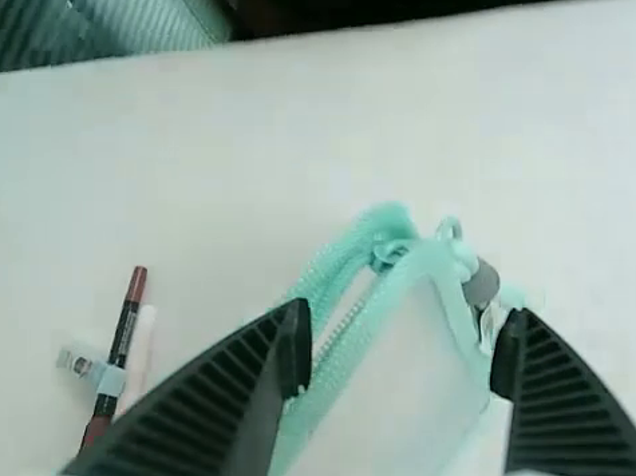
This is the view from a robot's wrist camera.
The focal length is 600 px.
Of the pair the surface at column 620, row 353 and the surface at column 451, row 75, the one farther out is the surface at column 451, row 75.
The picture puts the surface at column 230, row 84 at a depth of 44.6 cm.
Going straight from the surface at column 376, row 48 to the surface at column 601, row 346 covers 24.3 cm.
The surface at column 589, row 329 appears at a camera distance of 30.9 cm.
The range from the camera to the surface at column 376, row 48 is 41.8 cm.
